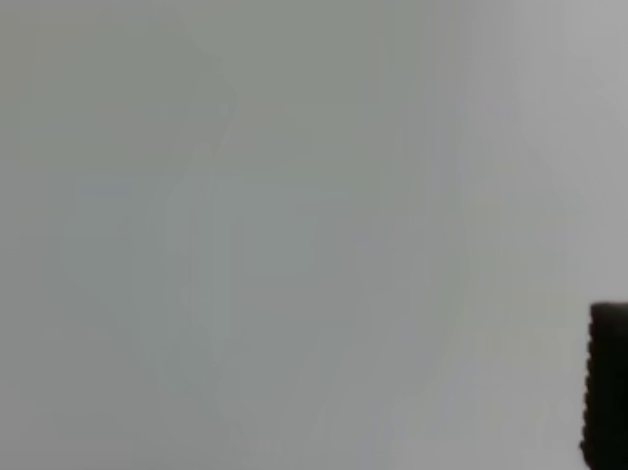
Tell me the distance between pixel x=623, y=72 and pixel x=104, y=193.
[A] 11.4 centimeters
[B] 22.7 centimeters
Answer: [B] 22.7 centimeters
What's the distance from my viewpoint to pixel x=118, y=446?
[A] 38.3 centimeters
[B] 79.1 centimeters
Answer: [A] 38.3 centimeters
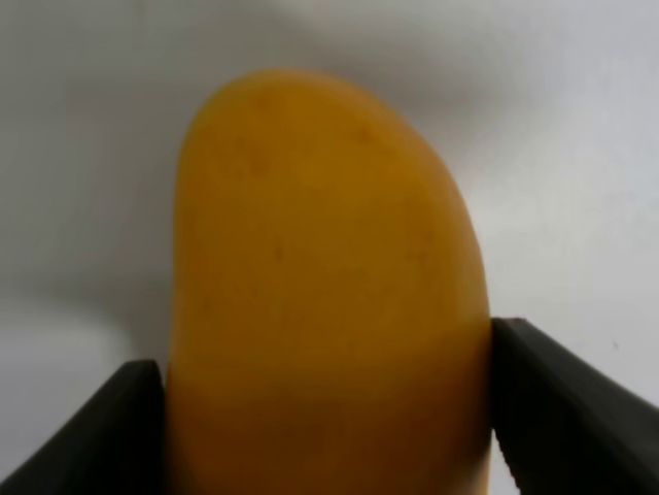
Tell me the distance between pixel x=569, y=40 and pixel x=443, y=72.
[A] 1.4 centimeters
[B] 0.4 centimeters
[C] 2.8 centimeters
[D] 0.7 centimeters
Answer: [C] 2.8 centimeters
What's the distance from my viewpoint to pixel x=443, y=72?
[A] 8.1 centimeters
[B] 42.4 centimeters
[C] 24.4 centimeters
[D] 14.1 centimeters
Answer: [D] 14.1 centimeters
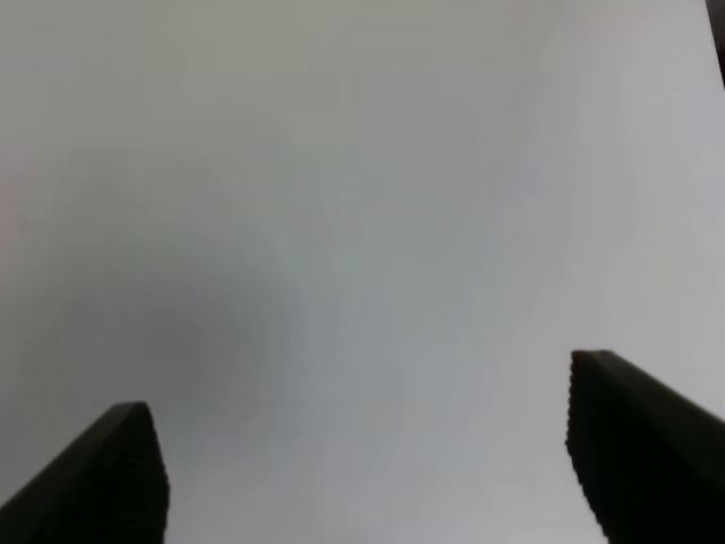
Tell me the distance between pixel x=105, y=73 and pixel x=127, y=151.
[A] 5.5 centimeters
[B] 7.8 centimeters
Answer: [A] 5.5 centimeters
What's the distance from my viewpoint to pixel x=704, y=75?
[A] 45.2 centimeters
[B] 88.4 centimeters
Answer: [A] 45.2 centimeters
